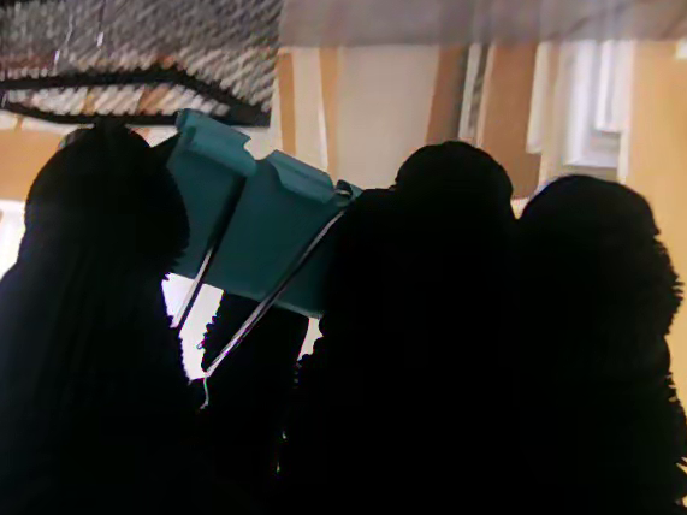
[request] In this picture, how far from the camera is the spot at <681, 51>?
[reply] 37.0 centimeters
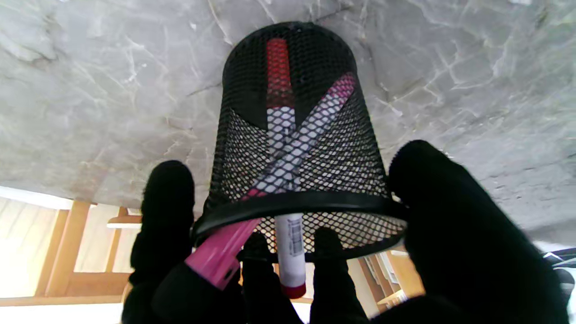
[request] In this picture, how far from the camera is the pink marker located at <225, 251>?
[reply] 7.6 centimeters
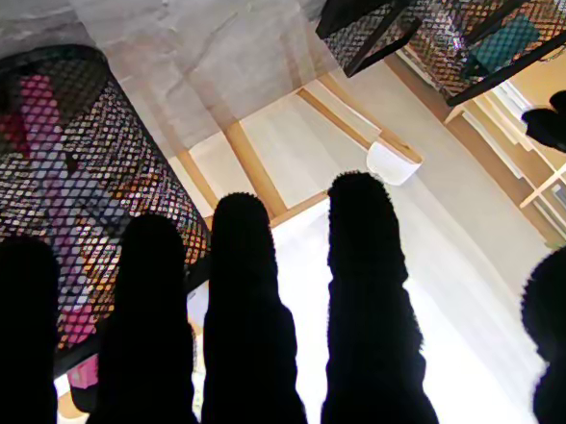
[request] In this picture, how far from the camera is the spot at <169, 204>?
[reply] 19.3 centimeters
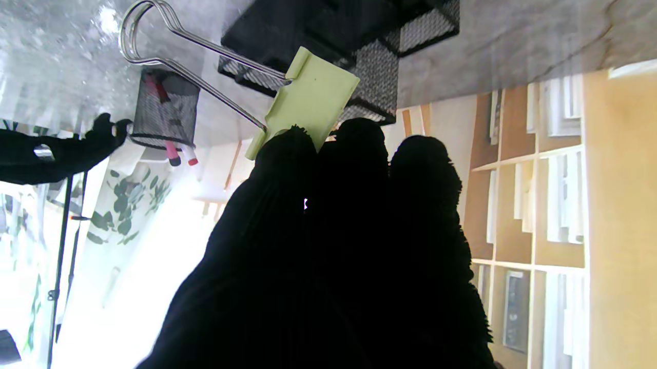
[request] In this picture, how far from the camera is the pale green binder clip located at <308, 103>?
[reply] 11.4 centimeters
